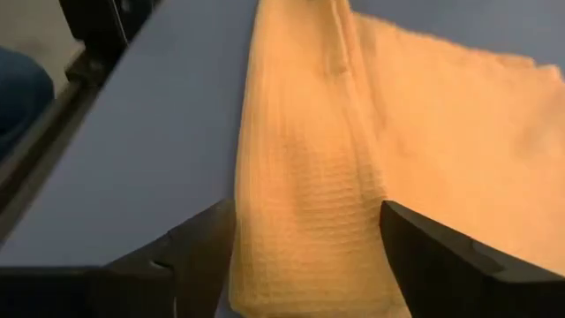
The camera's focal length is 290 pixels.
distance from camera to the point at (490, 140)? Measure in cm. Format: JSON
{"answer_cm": 20.7}

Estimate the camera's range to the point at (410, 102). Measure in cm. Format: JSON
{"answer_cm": 20.7}

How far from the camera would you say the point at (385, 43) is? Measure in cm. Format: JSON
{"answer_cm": 24.0}

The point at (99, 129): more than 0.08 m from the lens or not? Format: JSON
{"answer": true}

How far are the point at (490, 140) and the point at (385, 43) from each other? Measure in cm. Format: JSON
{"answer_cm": 11.2}

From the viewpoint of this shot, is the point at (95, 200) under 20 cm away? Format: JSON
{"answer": true}

